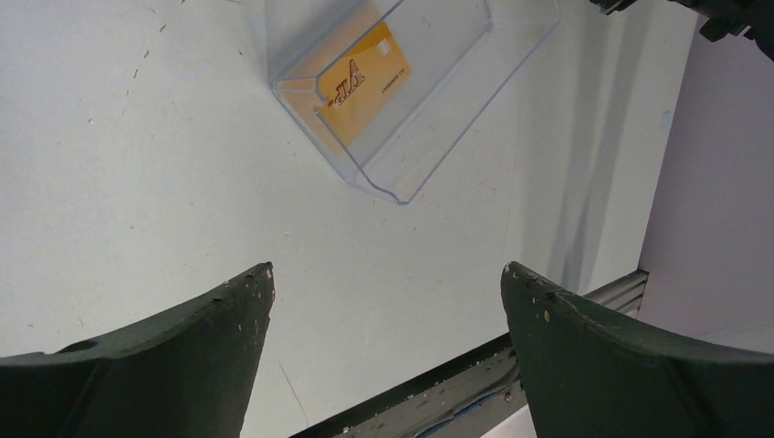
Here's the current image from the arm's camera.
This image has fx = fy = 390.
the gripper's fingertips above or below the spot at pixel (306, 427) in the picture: above
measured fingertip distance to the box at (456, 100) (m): 0.229
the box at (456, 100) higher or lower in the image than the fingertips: higher
